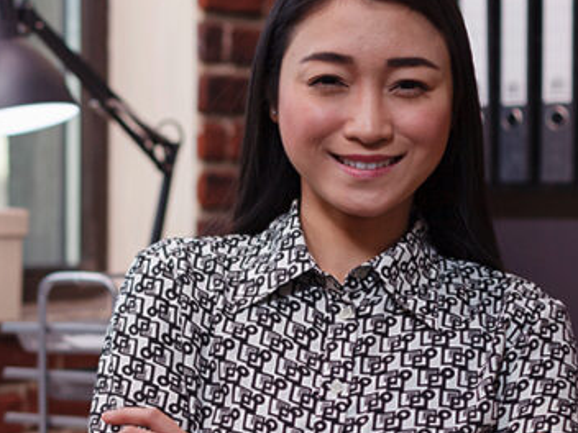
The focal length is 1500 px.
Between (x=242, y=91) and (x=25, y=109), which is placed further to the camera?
(x=242, y=91)

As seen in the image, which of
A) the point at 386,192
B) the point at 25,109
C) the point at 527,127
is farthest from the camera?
the point at 527,127

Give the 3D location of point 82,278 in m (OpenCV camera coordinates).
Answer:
(-0.28, 0.08, 2.00)

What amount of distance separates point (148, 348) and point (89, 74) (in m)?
0.80

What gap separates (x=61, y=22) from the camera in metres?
2.58

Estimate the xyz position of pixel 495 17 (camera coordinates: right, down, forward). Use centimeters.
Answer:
(31, -31, 238)

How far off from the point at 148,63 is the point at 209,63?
4.6 inches

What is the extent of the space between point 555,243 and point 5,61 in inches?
39.2

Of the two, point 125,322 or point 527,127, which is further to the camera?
point 527,127

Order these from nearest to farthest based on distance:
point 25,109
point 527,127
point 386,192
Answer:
point 386,192, point 25,109, point 527,127

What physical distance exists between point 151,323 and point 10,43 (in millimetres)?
704

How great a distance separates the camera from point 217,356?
1.31 meters

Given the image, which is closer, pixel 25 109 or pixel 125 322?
pixel 125 322

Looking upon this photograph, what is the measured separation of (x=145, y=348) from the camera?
4.20 feet

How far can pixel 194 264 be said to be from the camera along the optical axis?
53.2 inches

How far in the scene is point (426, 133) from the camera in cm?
128

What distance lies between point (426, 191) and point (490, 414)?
0.75 feet

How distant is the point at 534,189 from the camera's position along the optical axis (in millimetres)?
2418

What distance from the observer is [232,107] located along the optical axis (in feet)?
8.47

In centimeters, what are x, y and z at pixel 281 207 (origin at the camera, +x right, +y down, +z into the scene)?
(-1, -1, 141)

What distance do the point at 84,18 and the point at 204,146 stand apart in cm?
32

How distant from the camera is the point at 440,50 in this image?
4.29ft

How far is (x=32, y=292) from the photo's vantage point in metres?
2.47
